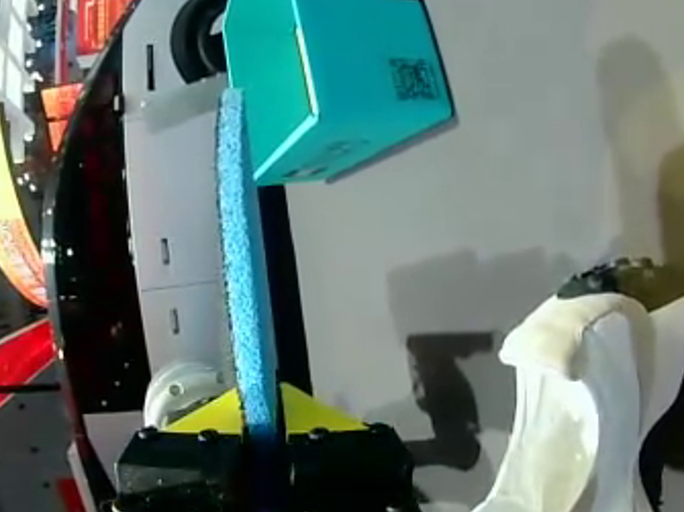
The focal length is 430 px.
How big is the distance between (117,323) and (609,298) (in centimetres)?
265.0

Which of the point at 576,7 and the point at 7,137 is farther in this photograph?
the point at 7,137

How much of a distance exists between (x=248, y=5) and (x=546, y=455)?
68.6 cm

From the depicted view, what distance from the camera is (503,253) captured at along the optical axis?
0.364 m

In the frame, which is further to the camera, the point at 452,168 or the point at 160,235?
the point at 160,235

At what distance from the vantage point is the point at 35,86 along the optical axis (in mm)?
5018

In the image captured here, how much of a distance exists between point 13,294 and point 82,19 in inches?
176.82

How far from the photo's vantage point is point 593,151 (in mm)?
255

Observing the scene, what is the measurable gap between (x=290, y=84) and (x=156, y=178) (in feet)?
6.468

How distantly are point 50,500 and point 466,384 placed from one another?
7.353m

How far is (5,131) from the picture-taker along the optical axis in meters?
4.684

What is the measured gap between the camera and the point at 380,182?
554 millimetres

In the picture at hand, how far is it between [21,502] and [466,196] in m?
7.530

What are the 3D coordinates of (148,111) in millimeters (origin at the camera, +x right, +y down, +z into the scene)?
(-348, -266, 703)

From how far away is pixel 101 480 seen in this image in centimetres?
237.1

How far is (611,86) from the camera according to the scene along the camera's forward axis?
227mm

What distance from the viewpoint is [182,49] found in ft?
7.938

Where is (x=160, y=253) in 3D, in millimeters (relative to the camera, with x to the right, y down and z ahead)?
(-1067, -7, 2402)

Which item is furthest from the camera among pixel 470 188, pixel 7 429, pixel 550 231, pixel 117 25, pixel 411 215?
pixel 7 429

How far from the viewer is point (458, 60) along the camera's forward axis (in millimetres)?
364

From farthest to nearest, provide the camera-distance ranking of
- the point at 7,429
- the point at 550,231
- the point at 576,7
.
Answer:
the point at 7,429, the point at 550,231, the point at 576,7

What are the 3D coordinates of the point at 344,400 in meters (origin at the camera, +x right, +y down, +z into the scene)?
(0.011, 0.281, 0.811)
